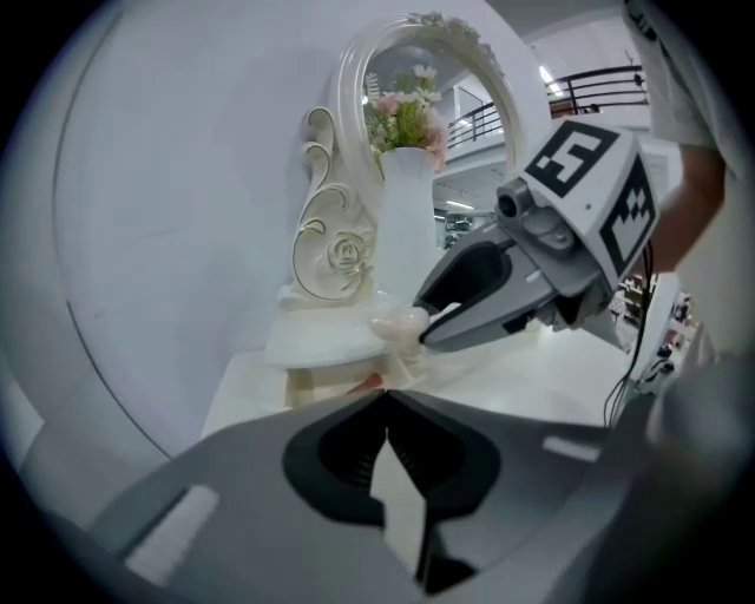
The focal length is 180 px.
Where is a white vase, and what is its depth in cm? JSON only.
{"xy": [407, 225], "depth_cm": 20.8}
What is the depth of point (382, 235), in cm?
22.9
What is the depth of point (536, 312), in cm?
9.2
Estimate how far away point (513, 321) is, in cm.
9.7
